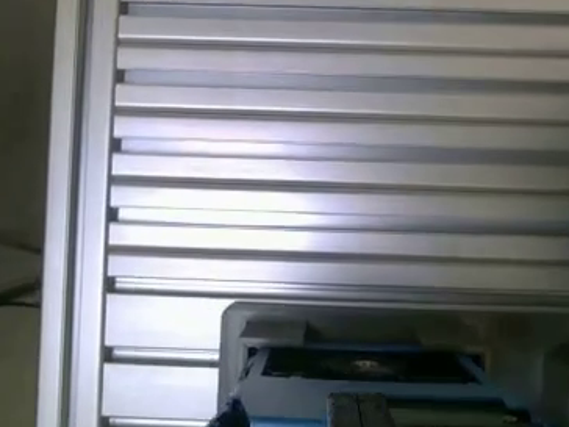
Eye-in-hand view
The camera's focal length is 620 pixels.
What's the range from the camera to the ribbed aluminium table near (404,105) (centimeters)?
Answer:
Close to 34.4 cm.
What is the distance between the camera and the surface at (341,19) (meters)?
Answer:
About 0.346 m.
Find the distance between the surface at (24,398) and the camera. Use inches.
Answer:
Close to 48.5 in.
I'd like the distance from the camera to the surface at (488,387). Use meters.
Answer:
Its depth is about 0.244 m.
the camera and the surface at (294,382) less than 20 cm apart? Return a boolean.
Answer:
false
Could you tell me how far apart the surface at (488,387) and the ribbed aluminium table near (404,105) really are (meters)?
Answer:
0.164 m or so.
